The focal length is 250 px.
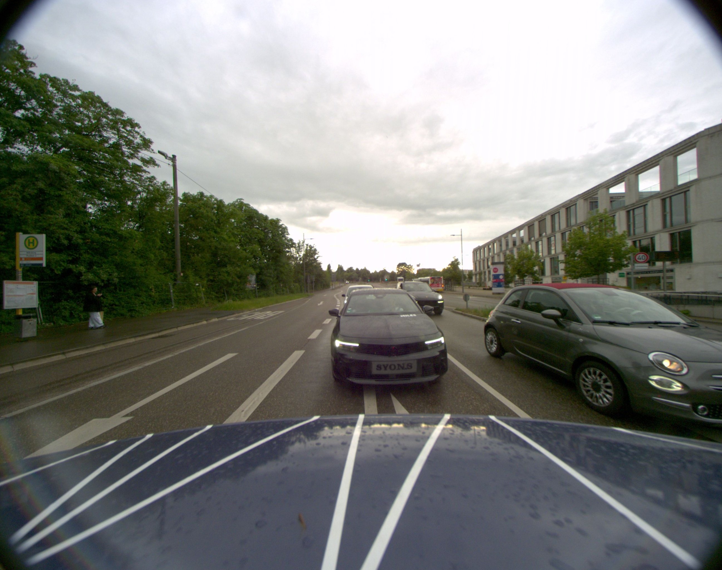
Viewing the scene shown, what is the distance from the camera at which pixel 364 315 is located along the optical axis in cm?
579

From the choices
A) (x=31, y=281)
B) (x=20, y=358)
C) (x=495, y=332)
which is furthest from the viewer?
(x=31, y=281)

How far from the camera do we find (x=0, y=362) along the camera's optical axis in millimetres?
6169

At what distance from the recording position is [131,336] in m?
9.27

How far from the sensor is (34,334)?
793cm

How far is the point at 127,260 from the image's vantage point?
13218 millimetres

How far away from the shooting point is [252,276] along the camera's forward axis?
27496mm

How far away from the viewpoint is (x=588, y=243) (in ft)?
57.1

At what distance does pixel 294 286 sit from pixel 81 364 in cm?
4224

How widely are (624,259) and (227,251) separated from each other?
32119 mm

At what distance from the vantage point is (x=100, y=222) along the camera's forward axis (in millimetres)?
12334

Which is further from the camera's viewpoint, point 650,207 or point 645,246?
point 645,246

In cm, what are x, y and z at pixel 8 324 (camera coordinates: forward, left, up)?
(949, 1311, -149)

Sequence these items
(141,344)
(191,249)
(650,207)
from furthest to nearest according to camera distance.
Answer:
(650,207), (191,249), (141,344)

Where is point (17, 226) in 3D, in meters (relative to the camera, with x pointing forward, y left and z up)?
(9.38, 12.59, 2.14)

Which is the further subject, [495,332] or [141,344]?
[141,344]

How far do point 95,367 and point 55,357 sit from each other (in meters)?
1.52

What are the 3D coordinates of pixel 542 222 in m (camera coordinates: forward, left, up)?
(50.71, -36.35, 12.44)

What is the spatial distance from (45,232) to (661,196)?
4850 centimetres

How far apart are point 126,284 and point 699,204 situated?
153 feet

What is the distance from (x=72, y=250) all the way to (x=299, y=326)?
1189cm

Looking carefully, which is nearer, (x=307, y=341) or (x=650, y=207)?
(x=307, y=341)

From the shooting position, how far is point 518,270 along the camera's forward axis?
25.1 meters
